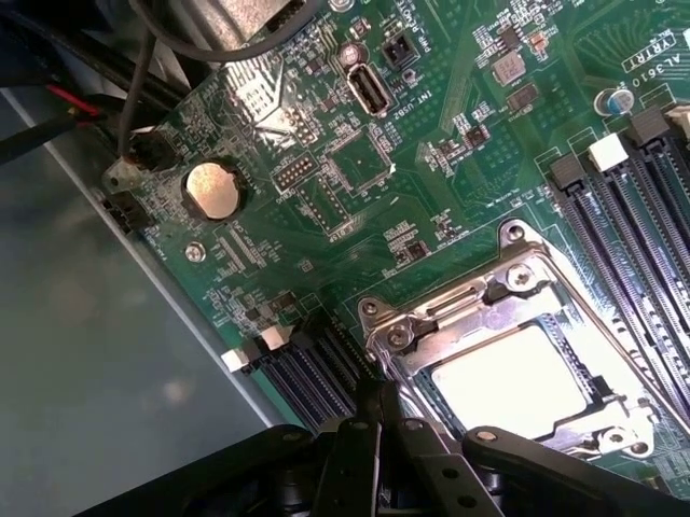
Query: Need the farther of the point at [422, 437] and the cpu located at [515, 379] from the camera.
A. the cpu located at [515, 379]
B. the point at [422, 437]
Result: A. the cpu located at [515, 379]
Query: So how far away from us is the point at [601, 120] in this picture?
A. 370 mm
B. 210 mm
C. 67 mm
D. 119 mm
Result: D. 119 mm
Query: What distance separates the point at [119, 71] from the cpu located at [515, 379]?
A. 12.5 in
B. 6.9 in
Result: B. 6.9 in
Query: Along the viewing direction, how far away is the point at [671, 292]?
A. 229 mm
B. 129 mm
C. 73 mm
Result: B. 129 mm
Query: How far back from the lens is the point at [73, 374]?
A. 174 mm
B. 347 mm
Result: A. 174 mm
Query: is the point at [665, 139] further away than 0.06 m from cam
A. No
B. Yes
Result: B. Yes
